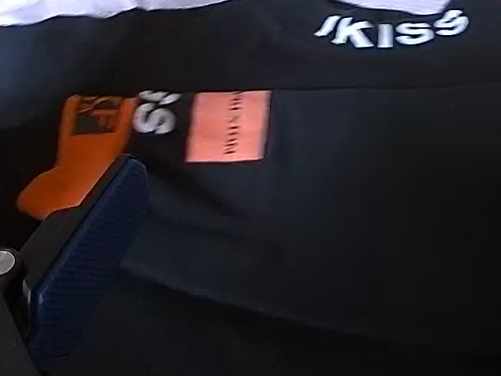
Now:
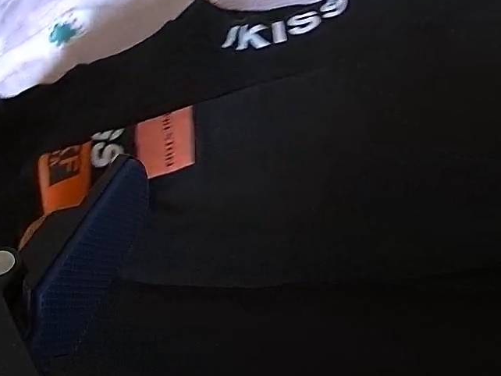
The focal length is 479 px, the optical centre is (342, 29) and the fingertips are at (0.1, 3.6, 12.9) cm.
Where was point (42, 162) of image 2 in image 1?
[70, 105]
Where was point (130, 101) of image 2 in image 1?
[193, 66]
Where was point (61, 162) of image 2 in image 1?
[93, 112]
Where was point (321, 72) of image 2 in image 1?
[422, 93]
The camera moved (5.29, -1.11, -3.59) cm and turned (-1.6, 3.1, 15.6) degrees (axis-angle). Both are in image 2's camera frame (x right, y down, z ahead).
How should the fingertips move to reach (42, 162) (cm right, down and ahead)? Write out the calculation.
In image 1: (70, 105)
Lens distortion: too large to triangulate
Depth ≈ 28.2 cm
Right of the camera ≈ -21.3 cm
Down from the camera ≈ 9.5 cm
From the fingertips = (right, down, depth) - fingertips = (-21.3, 9.5, 28.2) - (0.1, 3.6, 12.9) = (-21.4, 5.9, 15.3) cm
Between the fingers? no
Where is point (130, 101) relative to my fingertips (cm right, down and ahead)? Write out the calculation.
In image 1: (193, 66)
Lens distortion: too large to triangulate
Depth ≈ 31.9 cm
Right of the camera ≈ -15.3 cm
Down from the camera ≈ 5.2 cm
From the fingertips = (right, down, depth) - fingertips = (-15.3, 5.2, 31.9) - (0.1, 3.6, 12.9) = (-15.4, 1.6, 19.0) cm
Between the fingers? no
